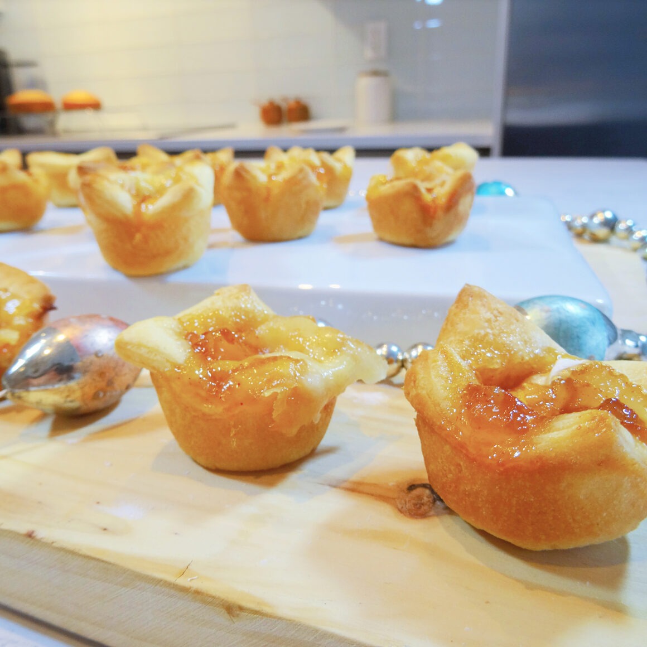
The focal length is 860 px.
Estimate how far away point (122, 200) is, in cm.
27.2
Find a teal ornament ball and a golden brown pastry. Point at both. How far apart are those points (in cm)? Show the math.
Teal ornament ball: at (571, 324), depth ≈ 23.5 cm
Golden brown pastry: at (247, 378), depth ≈ 21.3 cm
Gap in the image plane ≈ 8.7 cm
Depth gap = 23.5 - 21.3 = 2.2 cm
Total distance = sqrt(gap in the image plane^2 + depth gap^2) = sqrt(8.7^2 + 2.2^2) = 9.0 cm
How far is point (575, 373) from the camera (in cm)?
20.6
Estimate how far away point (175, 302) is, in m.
0.273
